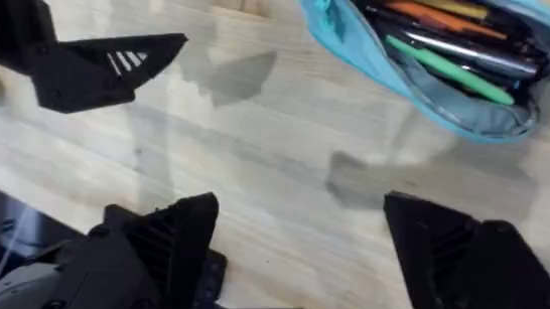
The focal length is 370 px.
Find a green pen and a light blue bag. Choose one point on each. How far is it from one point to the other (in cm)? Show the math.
Green pen: pixel (424, 54), depth ≈ 29.9 cm
Light blue bag: pixel (487, 121), depth ≈ 27.2 cm
Difference in the image plane ≈ 6.9 cm
Depth difference = 29.9 - 27.2 = 2.7 cm
Total distance = sqrt(difference in the image plane^2 + depth difference^2) = sqrt(6.9^2 + 2.7^2) = 7.4 cm
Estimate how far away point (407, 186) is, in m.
0.372
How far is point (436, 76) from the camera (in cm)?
30.4
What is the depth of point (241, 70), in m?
0.416
